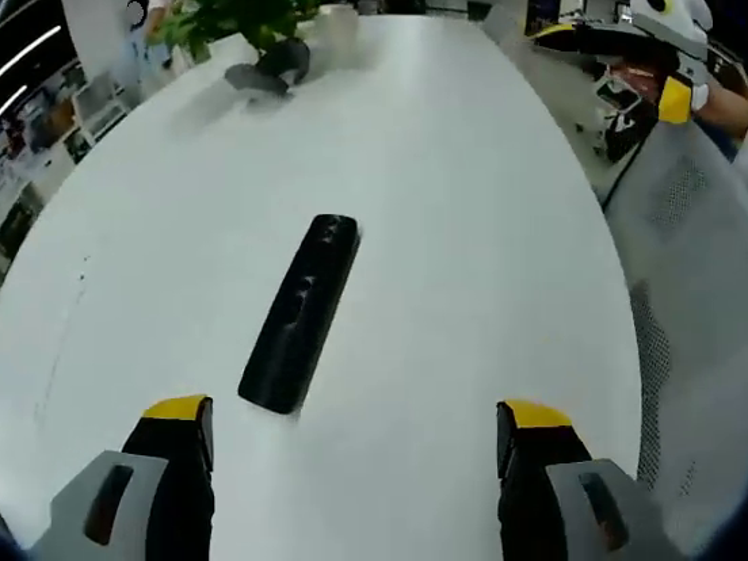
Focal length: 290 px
**I'm about to grab the remote control. How wide is it? Measure in cm.**
4.1

**which one closer to camera, the remote control or the white table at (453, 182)?**
remote control

**What is the distance between the white table and the remote control at (301, 312), measured point to point? Measure in cm.**
18.5

